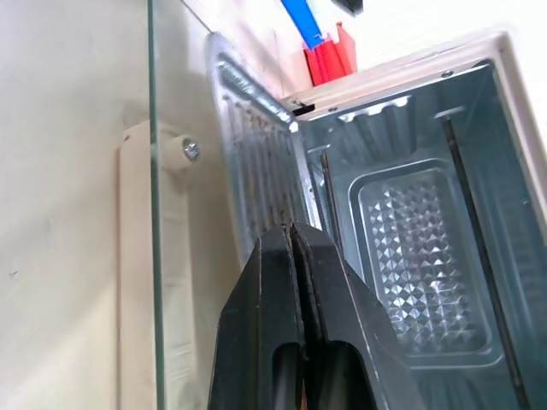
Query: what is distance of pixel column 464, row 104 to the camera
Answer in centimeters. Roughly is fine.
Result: 27 cm
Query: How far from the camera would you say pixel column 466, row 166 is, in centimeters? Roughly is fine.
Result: 31 cm
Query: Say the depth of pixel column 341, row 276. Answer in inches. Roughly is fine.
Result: 3 in
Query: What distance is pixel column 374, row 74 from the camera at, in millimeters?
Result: 267 mm
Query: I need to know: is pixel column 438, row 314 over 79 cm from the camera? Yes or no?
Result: No
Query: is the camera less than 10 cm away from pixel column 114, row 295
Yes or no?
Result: No
